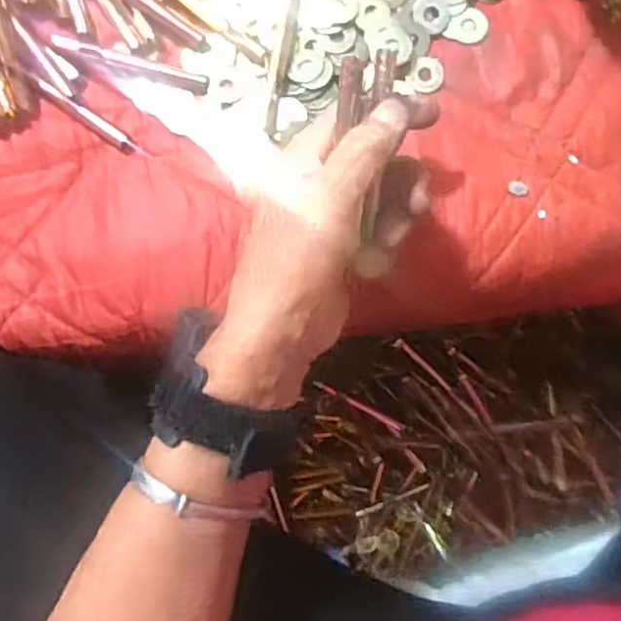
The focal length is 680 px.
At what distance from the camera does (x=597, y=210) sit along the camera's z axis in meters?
0.37

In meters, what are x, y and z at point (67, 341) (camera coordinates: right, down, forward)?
(-0.133, 0.017, 0.387)

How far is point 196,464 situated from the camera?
290 millimetres

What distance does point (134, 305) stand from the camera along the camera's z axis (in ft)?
1.25

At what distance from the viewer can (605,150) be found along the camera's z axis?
37.0cm

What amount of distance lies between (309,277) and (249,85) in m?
0.16

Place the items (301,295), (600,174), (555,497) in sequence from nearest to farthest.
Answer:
(301,295)
(600,174)
(555,497)

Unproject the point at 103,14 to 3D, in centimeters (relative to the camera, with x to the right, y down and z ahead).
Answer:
(-11.9, -17.1, 39.2)

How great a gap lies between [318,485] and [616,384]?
344mm

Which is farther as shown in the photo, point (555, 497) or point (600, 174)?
point (555, 497)

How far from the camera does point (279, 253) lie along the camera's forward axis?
282 mm

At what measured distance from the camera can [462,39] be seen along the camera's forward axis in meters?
0.38

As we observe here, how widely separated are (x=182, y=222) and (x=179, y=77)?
85mm

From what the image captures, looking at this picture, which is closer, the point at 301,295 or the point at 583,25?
the point at 301,295

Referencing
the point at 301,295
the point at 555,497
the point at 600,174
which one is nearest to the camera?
the point at 301,295

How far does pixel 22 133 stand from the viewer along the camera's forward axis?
0.39 metres

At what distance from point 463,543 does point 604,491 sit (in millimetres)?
166

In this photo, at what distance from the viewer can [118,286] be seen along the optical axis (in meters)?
0.38

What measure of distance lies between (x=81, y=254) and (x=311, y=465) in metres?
0.40

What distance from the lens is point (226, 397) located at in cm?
28.7

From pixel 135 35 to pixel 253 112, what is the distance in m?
0.08

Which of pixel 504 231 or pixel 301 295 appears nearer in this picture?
pixel 301 295

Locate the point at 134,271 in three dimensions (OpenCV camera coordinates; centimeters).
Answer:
(-9.5, -2.2, 37.9)
